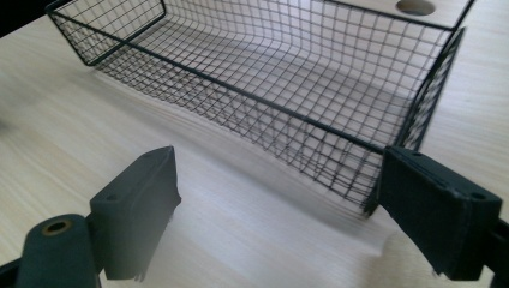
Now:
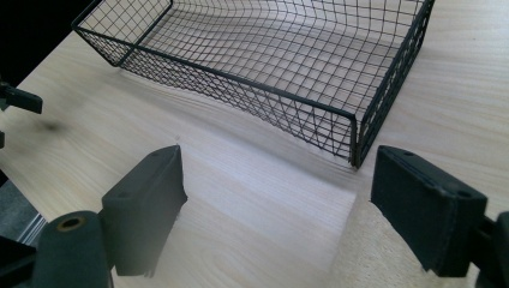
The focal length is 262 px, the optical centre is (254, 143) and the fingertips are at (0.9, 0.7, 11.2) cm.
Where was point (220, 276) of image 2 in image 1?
out of view
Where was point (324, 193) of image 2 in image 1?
[333, 241]
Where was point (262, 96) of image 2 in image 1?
[268, 116]
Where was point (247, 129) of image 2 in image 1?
[244, 157]
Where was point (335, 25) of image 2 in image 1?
[339, 66]
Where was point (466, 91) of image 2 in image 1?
[468, 149]
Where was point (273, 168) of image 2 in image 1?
[274, 205]
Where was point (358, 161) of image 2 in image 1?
[371, 207]
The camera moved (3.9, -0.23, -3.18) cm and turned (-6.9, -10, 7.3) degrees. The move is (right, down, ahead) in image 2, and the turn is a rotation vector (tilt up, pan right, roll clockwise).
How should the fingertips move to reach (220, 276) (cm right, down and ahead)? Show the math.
In image 1: out of view, so can't triangulate
Estimated depth ≈ 20.6 cm
Right of the camera = (x − centre x) × depth / focal length = (220 − 254) × 20.6 / 262 = -2.7 cm
Down from the camera = (y − centre y) × depth / focal length = (276 − 143) × 20.6 / 262 = 10.5 cm
From the fingertips = (right, down, depth) − fingertips = (-2.7, 10.5, 20.6) − (0.9, 0.7, 11.2) = (-3.6, 9.8, 9.4) cm
Between the fingers? no
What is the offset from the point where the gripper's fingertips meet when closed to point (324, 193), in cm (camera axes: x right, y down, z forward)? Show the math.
In image 1: (333, 241)
Lens distortion: small
With the camera's turn undone = (333, 241) rotated by (6.9, 10, -7.3) degrees = (393, 198)
Shift in x = 393 − 324 = 69 px
Pixels from centre = 393 − 254 = 139 px
Depth = (focal length × move right − pixels from centre × move ahead) / shift = (262 × 3.9 − 139 × (-3.18)) / 69 = (1021.8 − (-442.02)) / 69 = 1463.82 / 69 = 21.2 cm
Right of the camera = (x − centre x) × depth / focal length = (324 − 254) × 21.2 / 262 = 5.7 cm
Down from the camera = (y − centre y) × depth / focal length = (193 − 143) × 21.2 / 262 = 4.0 cm
From the fingertips = (right, down, depth) − fingertips = (5.7, 4.0, 21.2) − (0.9, 0.7, 11.2) = (4.8, 3.3, 10.0) cm
Between the fingers? no
